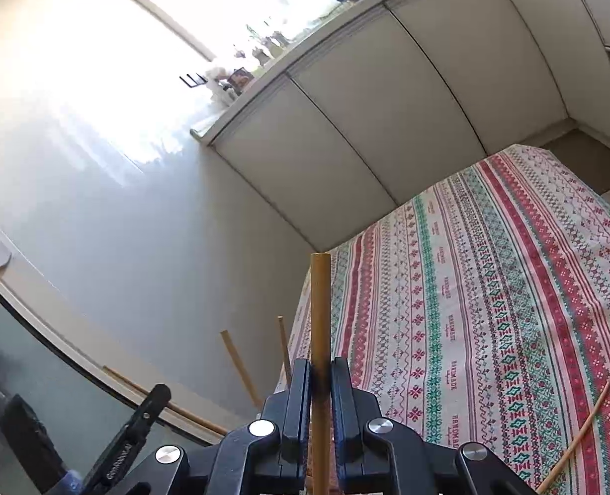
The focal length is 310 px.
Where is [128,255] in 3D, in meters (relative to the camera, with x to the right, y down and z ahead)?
(-0.425, 0.006, 0.648)

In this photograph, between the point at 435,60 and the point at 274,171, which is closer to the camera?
the point at 435,60

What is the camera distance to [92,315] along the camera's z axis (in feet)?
1.648

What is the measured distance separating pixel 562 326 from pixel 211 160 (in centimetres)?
113.0

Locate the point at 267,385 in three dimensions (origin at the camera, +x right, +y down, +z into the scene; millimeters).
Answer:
(-108, 375, 774)

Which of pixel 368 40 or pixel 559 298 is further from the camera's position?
pixel 368 40

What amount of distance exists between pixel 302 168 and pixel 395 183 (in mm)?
352

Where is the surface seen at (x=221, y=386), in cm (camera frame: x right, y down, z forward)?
(-20.9, 33.1, 66.8)

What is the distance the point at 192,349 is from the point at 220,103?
3.887 ft

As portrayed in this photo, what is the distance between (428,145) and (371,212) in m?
0.353

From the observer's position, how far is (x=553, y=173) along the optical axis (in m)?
0.372

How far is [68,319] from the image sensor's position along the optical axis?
0.372 metres

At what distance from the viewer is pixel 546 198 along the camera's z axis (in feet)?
1.176

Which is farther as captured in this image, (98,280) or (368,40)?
(368,40)

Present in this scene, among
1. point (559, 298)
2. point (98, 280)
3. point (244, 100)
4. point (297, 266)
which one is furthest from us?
point (297, 266)

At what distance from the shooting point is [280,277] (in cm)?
106.3

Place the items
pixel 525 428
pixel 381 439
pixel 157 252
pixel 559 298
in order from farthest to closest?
pixel 157 252, pixel 559 298, pixel 525 428, pixel 381 439

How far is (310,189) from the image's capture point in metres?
1.168

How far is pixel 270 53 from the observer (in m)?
1.368

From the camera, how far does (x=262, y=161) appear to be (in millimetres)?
1125

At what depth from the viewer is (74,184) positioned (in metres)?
0.594

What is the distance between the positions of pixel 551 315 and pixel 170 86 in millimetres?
1435

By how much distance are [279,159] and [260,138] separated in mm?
109
